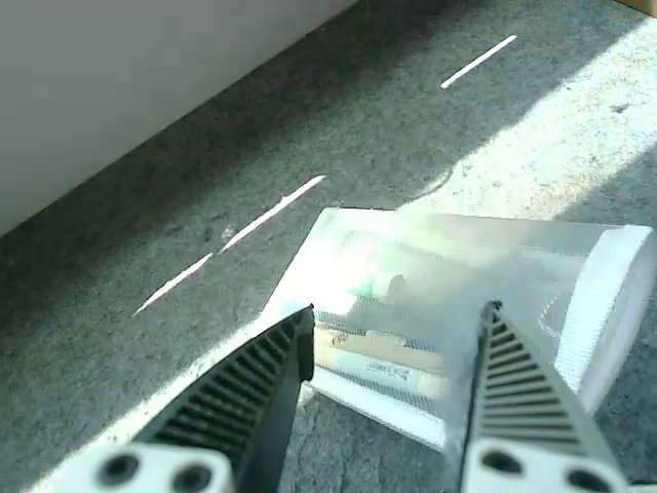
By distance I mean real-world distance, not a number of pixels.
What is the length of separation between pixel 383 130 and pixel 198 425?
13.98 inches

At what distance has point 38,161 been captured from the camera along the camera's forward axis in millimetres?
411

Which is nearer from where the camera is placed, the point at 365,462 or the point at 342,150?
the point at 365,462

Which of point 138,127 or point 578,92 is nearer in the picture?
point 578,92

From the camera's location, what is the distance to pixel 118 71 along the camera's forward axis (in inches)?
15.76

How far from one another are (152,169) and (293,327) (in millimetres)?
368

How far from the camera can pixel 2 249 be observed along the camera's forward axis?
428 millimetres

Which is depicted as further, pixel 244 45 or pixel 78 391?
pixel 244 45

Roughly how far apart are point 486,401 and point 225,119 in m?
0.417

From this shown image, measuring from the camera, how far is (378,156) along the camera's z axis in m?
0.394

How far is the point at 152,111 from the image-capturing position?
0.445m

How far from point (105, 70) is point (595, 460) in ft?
1.429

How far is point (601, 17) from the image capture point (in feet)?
1.372

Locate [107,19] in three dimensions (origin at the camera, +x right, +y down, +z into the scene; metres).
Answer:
(-0.175, -0.179, 0.367)

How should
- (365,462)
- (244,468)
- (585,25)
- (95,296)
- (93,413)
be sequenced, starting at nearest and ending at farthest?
1. (244,468)
2. (365,462)
3. (93,413)
4. (95,296)
5. (585,25)

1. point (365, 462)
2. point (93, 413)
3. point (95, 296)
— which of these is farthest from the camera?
point (95, 296)

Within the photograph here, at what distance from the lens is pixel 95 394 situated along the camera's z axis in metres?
0.341

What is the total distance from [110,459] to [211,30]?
42.9 cm

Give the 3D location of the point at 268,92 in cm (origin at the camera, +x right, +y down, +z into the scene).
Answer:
(-6.0, -15.1, 45.9)

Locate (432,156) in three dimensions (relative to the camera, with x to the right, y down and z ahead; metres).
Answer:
(0.085, -0.074, 0.383)

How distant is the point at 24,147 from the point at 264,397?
40.4 centimetres

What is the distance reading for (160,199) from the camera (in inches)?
16.53

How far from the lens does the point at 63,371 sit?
35.5 cm
